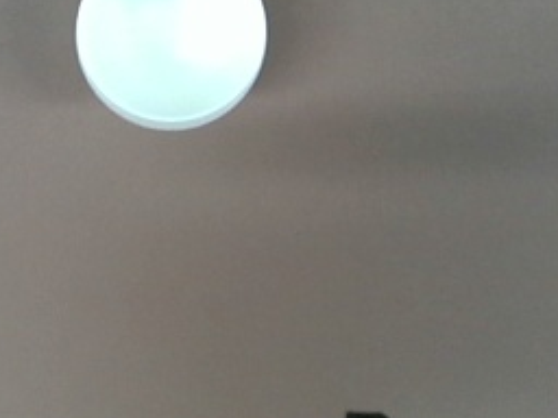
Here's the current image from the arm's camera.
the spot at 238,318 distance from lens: 47.7 centimeters
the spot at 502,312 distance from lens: 49.4 centimeters
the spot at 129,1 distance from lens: 35.0 centimeters
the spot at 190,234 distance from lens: 45.5 centimeters
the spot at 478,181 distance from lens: 46.4 centimeters
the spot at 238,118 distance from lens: 43.5 centimeters
